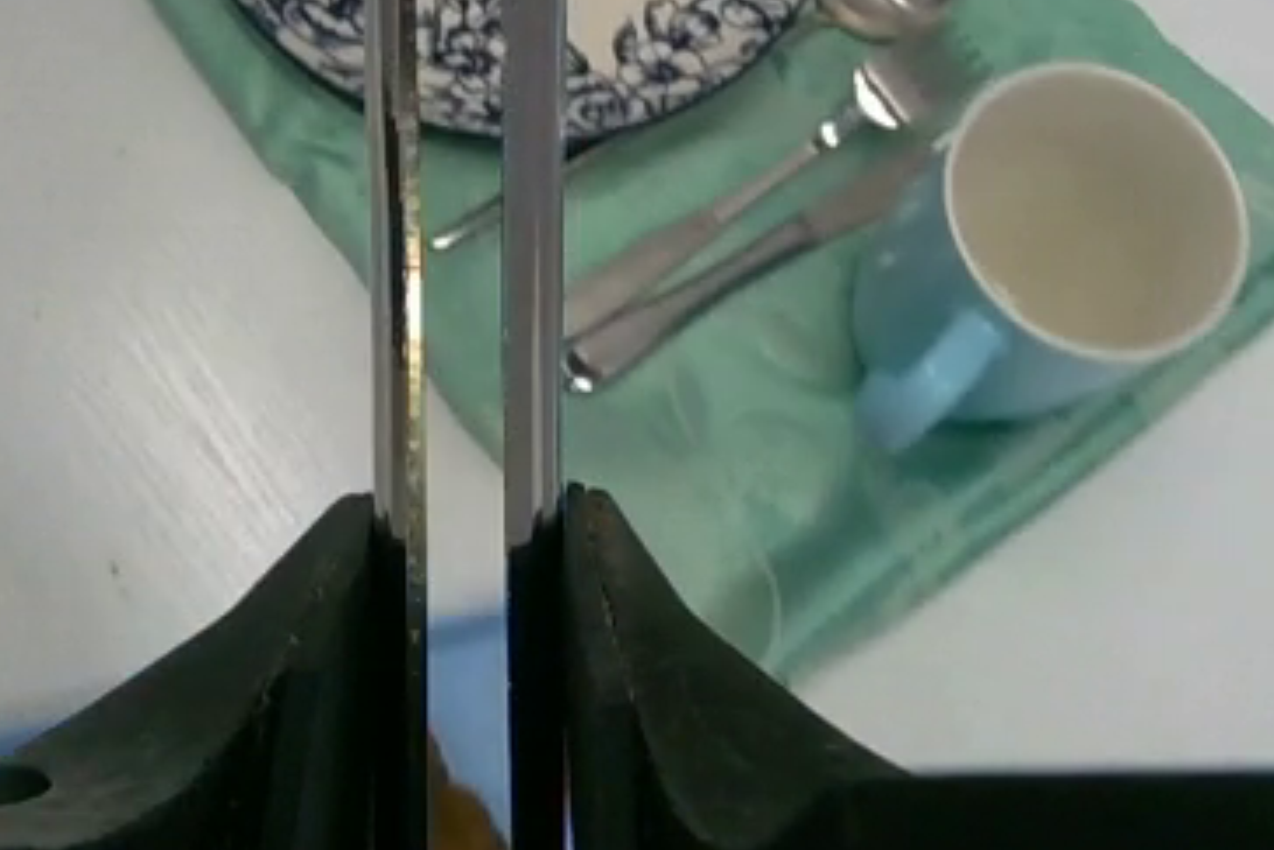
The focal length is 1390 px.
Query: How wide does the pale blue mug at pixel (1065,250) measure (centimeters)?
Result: Just about 8 cm.
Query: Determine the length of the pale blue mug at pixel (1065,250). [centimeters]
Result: Approximately 11 cm.
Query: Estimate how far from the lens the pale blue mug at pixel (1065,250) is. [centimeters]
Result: About 41 cm.
